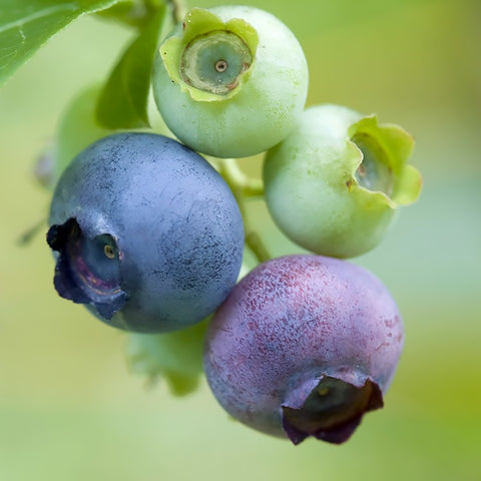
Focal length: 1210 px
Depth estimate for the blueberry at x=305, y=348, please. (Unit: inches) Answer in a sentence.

It's about 3.2 inches away.

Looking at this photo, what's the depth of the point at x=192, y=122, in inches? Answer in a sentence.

Its depth is about 3.2 inches.

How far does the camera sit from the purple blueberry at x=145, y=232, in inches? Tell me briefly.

Estimated at 3.1 inches.

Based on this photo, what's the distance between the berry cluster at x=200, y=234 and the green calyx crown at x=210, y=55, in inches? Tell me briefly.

Straight line: 0.5 inches.

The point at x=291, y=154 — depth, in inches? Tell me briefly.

3.4 inches or so.

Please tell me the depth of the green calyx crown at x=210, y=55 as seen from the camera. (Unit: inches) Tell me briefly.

Roughly 3.3 inches.

